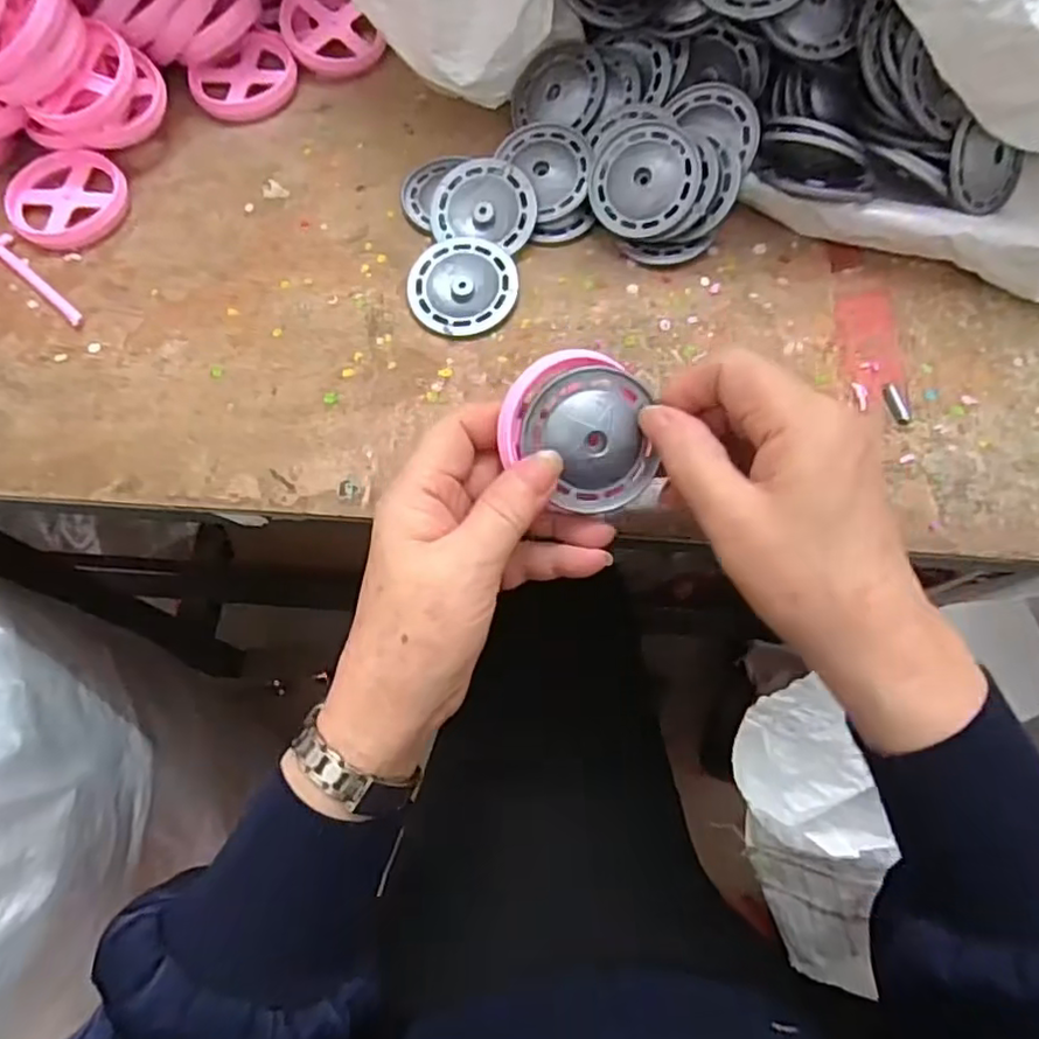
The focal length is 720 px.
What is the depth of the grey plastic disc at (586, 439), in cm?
28.7
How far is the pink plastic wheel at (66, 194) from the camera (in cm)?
41.1
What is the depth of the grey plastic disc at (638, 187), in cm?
37.8
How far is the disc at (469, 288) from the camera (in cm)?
38.3
